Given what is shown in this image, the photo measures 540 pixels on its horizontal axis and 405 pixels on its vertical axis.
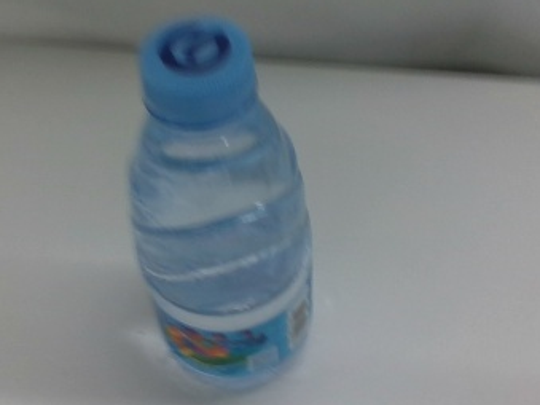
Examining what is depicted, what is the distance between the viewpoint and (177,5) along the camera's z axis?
0.419 metres

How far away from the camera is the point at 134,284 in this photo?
1.091ft

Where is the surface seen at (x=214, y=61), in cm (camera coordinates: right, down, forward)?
(-1.4, -3.6, 18.3)

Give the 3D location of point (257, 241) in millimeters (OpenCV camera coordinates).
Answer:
(-4, 12, 227)

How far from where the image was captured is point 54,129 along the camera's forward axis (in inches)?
15.64

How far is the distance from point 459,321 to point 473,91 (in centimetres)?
14.8

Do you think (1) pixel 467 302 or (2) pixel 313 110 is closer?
(1) pixel 467 302

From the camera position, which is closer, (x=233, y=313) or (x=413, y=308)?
(x=233, y=313)

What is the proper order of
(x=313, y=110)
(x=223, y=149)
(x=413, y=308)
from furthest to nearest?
(x=313, y=110), (x=413, y=308), (x=223, y=149)

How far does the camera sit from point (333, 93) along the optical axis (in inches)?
16.23

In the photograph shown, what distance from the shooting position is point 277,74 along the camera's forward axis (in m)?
0.423

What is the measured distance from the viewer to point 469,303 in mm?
325

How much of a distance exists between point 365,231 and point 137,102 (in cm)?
15.3

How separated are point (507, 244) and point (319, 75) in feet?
0.480

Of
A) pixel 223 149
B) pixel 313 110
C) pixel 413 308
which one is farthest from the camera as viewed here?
pixel 313 110

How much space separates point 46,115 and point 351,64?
7.29 inches

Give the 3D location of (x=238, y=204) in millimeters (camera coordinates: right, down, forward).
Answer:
(-10, 1, 214)

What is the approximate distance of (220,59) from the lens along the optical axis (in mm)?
183

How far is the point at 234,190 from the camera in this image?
21.1cm

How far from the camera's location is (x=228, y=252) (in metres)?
0.224

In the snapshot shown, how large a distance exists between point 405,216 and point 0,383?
20.1cm

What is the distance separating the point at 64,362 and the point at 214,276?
0.380 feet

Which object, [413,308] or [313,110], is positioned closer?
[413,308]
